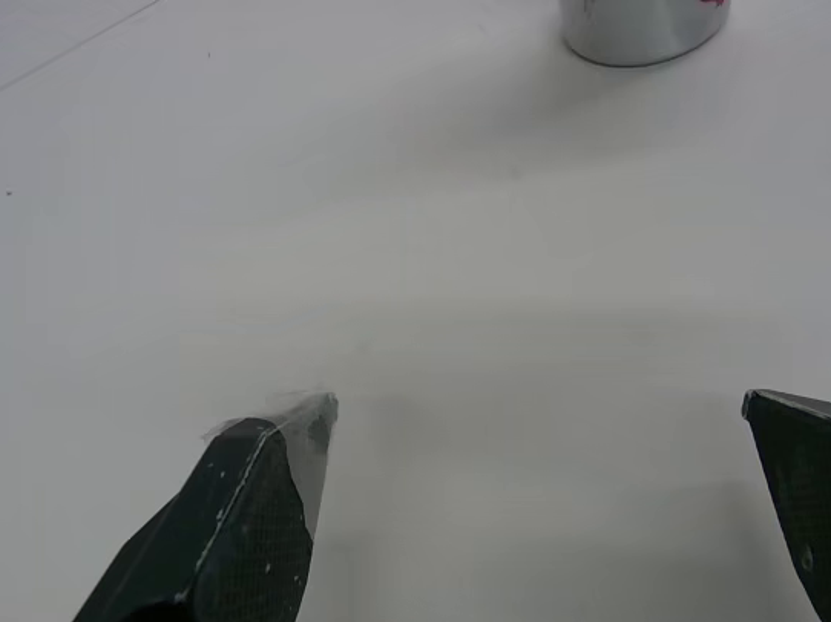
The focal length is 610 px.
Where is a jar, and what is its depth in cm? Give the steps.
Position in the image: (640, 28)
Edges: (561, 33), (715, 33)
Apparent size = 715 - 561 = 154 px
True size: about 4.4 cm
Depth = focal length * true size / apparent size = 610 * 4.4 / 154 = 17.4 cm
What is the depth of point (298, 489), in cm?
8.2
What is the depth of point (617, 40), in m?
0.171
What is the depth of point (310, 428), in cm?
8.9
